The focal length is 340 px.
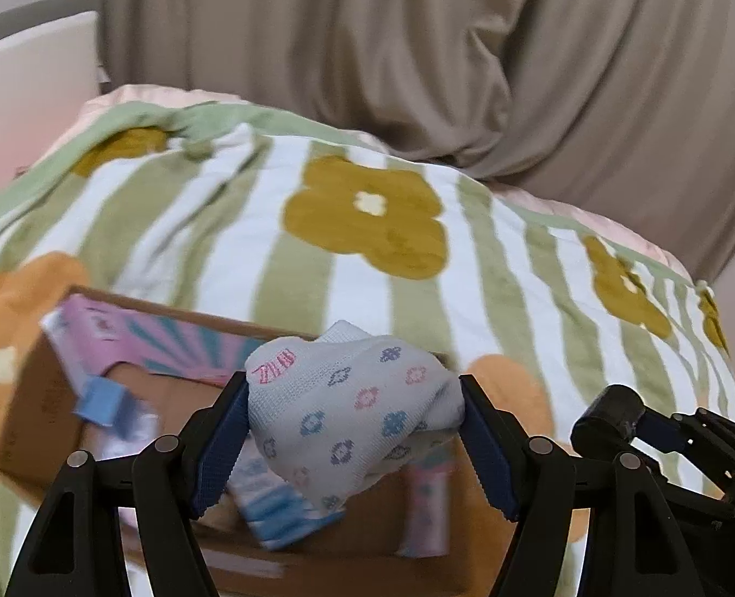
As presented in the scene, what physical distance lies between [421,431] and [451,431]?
0.042ft

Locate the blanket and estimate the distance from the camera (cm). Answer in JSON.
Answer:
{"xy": [246, 232], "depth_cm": 38.1}

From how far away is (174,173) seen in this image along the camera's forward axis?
1.239 feet

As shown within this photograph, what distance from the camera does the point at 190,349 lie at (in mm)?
236

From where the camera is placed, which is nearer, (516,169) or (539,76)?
(539,76)

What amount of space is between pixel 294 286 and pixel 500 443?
11.52 inches

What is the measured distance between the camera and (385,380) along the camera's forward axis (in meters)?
0.10

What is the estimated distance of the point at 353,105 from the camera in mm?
679

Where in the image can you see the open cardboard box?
[29,395]

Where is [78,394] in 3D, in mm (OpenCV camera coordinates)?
(-250, 86, 201)

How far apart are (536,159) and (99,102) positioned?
0.95 metres

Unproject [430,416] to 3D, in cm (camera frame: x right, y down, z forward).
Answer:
(2.0, 3.6, 9.8)

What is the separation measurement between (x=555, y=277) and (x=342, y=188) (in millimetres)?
397

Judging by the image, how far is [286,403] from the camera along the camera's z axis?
98 mm

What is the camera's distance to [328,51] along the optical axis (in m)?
0.60

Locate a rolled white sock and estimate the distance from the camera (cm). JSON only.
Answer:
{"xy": [355, 411], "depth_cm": 9.5}

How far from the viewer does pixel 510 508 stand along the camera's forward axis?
6.3 centimetres

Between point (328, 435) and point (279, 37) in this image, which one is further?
point (279, 37)

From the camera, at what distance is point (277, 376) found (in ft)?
0.35

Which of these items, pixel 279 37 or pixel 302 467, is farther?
pixel 279 37
